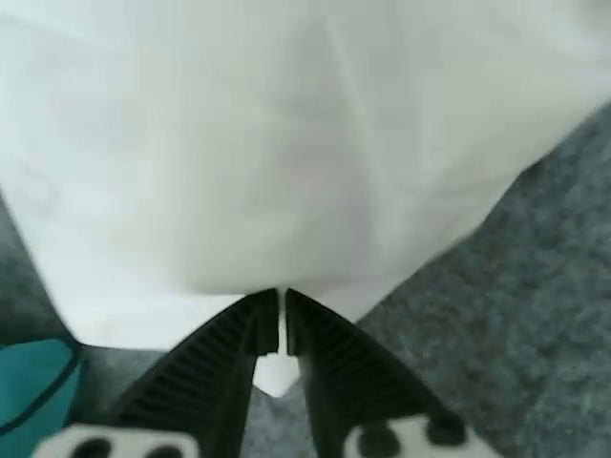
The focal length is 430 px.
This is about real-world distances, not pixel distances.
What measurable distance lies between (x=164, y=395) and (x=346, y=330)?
4.6cm

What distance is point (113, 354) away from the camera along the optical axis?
0.176 metres

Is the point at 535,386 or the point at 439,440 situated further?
the point at 535,386

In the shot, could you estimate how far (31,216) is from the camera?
15.8 cm

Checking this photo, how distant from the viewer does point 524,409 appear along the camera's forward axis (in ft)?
0.571

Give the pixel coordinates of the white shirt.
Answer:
(287,143)

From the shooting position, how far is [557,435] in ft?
0.591

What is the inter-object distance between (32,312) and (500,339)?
0.181 m

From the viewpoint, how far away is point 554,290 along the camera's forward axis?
15.2cm

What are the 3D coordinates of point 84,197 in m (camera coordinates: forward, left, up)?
(0.147, 0.071, 0.010)

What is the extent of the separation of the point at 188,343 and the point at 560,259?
0.408 ft

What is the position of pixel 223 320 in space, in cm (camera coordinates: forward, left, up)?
(11.4, 1.9, -2.5)

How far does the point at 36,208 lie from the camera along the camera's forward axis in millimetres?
156

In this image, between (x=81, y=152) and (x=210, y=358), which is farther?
(x=81, y=152)

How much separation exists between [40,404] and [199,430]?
4.11 inches

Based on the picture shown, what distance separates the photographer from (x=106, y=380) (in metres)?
0.181

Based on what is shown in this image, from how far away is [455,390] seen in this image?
0.560ft
